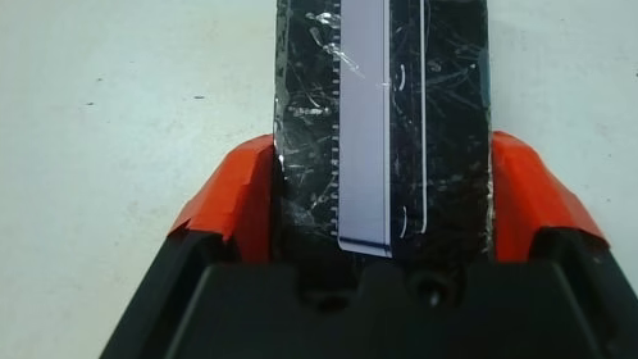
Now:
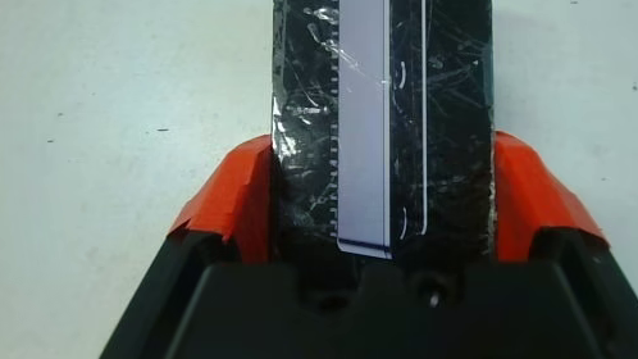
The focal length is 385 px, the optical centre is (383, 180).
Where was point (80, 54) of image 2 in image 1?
[110, 43]
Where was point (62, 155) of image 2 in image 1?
[95, 136]
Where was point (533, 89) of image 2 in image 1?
[538, 78]
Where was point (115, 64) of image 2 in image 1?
[144, 53]
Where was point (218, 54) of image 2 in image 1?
[241, 45]
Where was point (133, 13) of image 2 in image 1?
[159, 6]
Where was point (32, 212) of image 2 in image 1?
[69, 188]
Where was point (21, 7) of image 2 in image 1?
out of view
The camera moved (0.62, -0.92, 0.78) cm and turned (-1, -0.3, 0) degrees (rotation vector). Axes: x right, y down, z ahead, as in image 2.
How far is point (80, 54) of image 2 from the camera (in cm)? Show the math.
Match in image 1: (110, 43)
Lens distortion: small
With the camera's turn undone = (110, 43) rotated by (1, 0.3, 0) degrees = (111, 36)
Parallax in x = 111 - 80 = 31 px
Pixels from centre = 111 - 383 = -272 px
Depth = (focal length * move right - pixels from centre * move ahead) / parallax = (385 * 0.62 - (-272) * 0.78) / 31 = (238.7 - (-212.16)) / 31 = 450.86 / 31 = 14.5 cm
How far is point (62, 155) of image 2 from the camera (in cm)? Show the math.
Match in image 1: (95, 136)
Lens distortion: small
With the camera's turn undone = (95, 136) rotated by (1, 0.3, 0) degrees = (98, 129)
Parallax in x = 98 - 62 = 36 px
Pixels from centre = 98 - 383 = -285 px
Depth = (focal length * move right - pixels from centre * move ahead) / parallax = (385 * 0.62 - (-285) * 0.78) / 36 = (238.7 - (-222.3)) / 36 = 461 / 36 = 12.8 cm
